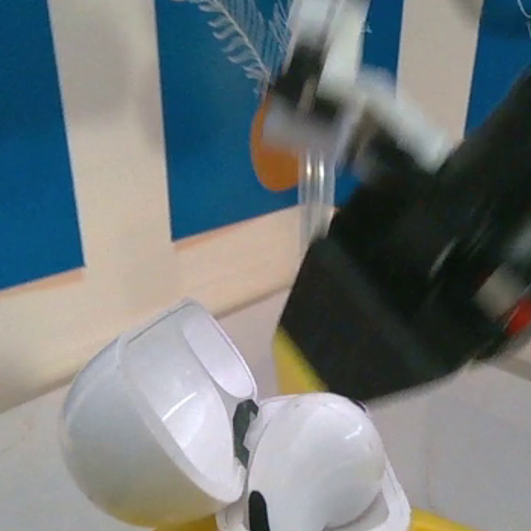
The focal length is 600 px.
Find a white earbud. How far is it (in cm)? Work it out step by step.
Position in the image: (316, 463)
Endpoints: (249, 468), (385, 464)
Size in the image = sqrt((385 - 249)^2 + (468 - 464)^2) = 136 px
Actual size ≈ 1.5 cm
Depth = focal length * actual size / size in the image = 600 * 1.5 / 136 = 6.6 cm
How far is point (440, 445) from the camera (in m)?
0.62
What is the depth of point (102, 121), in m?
0.65
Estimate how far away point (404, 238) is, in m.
0.16
